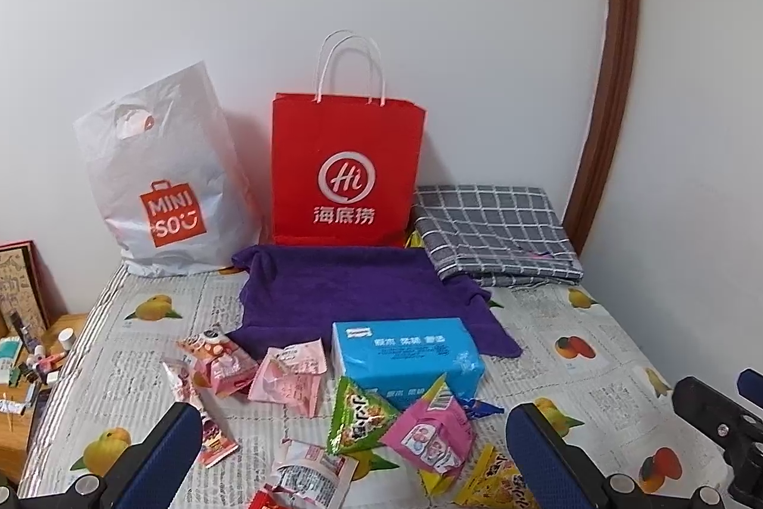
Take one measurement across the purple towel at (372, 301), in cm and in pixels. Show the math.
Actual size ≈ 34.8 cm
Edge pixels: (240, 301), (486, 301)
Apparent size = 486 - 240 = 246 px
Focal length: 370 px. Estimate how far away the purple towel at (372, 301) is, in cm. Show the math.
Distance = focal length · actual size / apparent size = 370 · 34.8 / 246 = 52.3 cm
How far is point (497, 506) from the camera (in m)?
0.280
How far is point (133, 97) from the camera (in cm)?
34.5
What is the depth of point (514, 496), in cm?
27.2
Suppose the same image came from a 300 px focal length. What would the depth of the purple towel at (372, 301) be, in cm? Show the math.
Distance = focal length · actual size / apparent size = 300 · 34.8 / 246 = 42.4 cm
